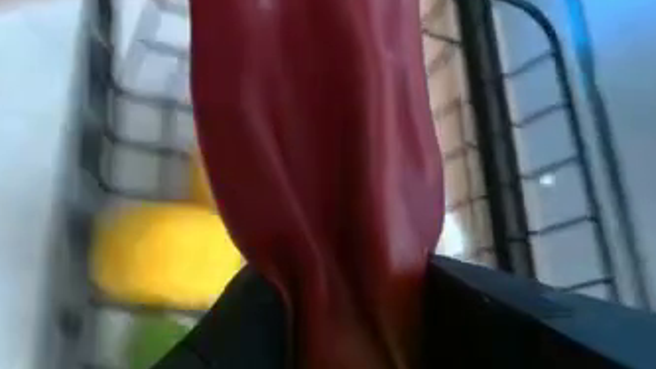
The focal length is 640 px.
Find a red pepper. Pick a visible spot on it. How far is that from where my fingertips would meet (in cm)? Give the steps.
Where the fingertips would meet: at (346, 287), depth ≈ 10.9 cm
Red pepper: at (318, 117), depth ≈ 9.1 cm
Ahead = object depth − fingertip depth = 9.1 − 10.9 = -1.8 cm
Right of the fingertips ≈ -0.6 cm
Down from the fingertips ≈ -2.7 cm
Straight-line distance = √(ahead² + right² + down²) = √((-1.8)² + (-0.6)² + (-2.7)²) = 3.3 cm
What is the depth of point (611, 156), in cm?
200.8
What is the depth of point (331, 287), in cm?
8.8
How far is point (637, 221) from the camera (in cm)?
193.0
